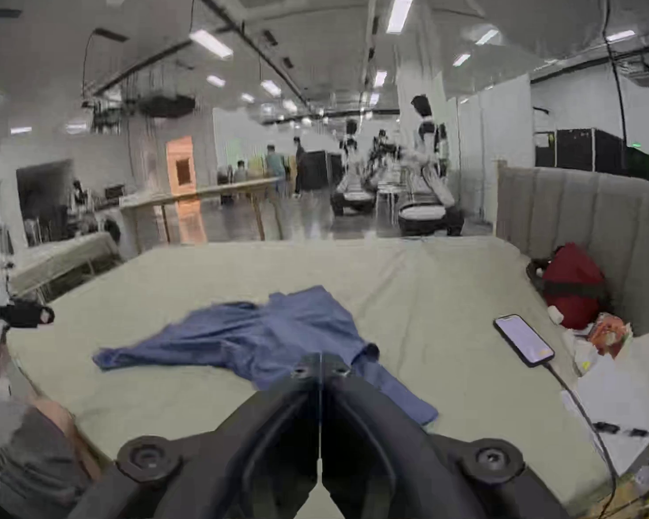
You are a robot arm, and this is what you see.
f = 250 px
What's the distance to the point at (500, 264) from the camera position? 0.75 m
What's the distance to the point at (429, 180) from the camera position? 2.39 m
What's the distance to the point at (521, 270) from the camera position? 0.68 m
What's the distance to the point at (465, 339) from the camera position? 0.46 m
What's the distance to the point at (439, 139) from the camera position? 2.14 m
